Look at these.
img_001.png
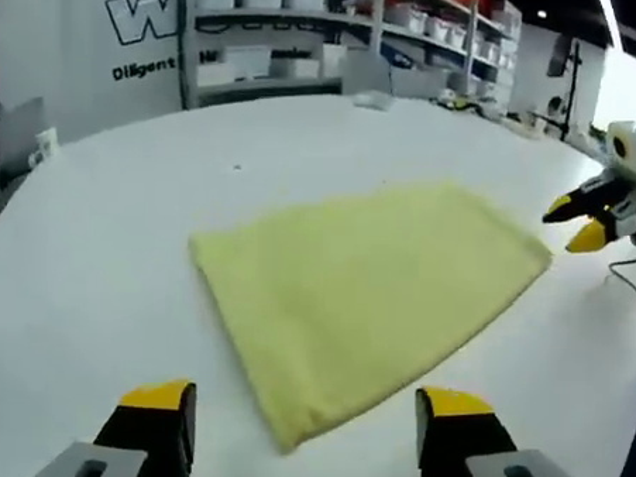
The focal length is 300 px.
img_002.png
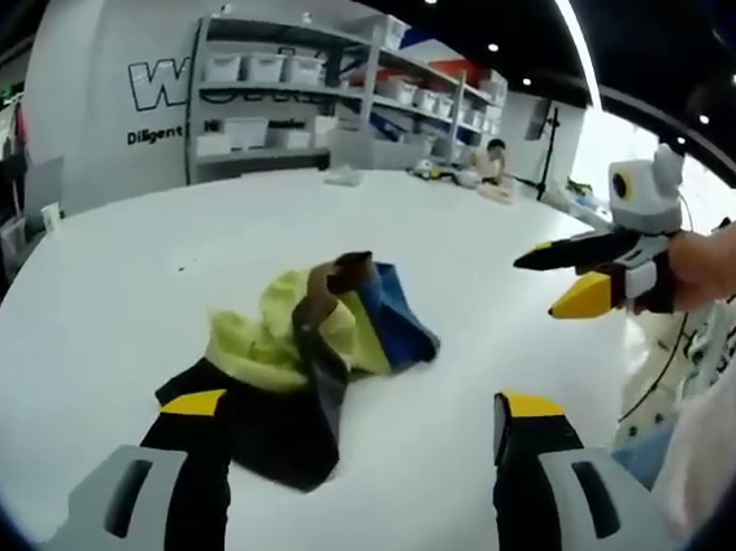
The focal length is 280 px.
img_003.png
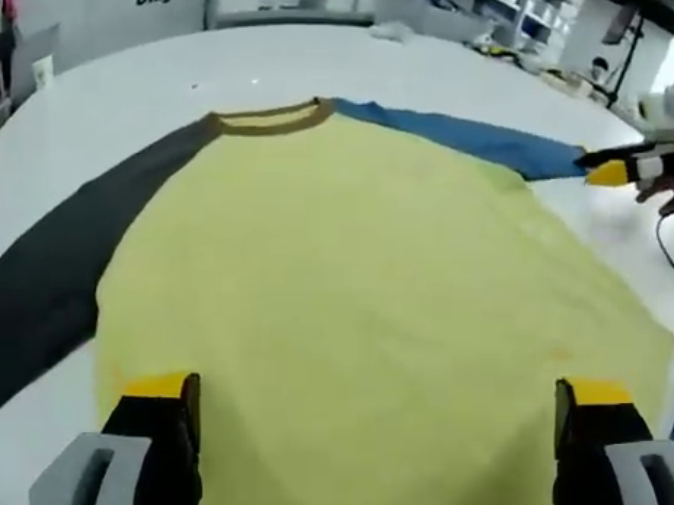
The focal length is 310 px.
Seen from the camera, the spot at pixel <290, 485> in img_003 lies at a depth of 0.098 meters.
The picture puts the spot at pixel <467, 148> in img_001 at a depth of 0.658 meters.
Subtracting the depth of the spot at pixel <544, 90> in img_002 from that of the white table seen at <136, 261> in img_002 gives -3.340 meters.
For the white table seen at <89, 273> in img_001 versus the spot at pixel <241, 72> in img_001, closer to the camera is the white table seen at <89, 273> in img_001.
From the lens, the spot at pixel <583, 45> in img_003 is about 2.749 meters away.
